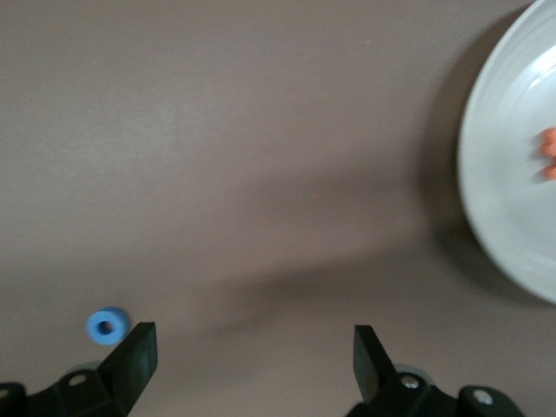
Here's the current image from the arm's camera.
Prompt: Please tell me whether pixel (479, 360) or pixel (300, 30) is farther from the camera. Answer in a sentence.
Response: Looking at pixel (479, 360) and pixel (300, 30), the one further back is pixel (479, 360).

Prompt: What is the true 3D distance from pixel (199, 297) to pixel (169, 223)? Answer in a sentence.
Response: A straight line from pixel (199, 297) to pixel (169, 223) would be 5.4 centimetres long.

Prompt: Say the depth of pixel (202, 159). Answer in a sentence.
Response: Looking through the camera, pixel (202, 159) is about 21.4 centimetres away.

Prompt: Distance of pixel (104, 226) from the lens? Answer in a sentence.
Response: The distance from the camera to pixel (104, 226) is 22.2 centimetres.

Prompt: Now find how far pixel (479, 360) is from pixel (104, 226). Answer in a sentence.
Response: The actual distance between pixel (104, 226) and pixel (479, 360) is close to 27.4 centimetres.

